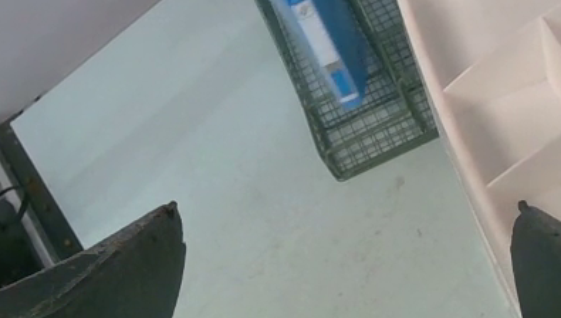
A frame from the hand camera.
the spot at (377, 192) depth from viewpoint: 558 millimetres
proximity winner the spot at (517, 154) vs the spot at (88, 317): the spot at (88, 317)
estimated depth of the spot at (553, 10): 270 millimetres
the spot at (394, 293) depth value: 497 millimetres
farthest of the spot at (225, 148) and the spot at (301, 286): the spot at (225, 148)
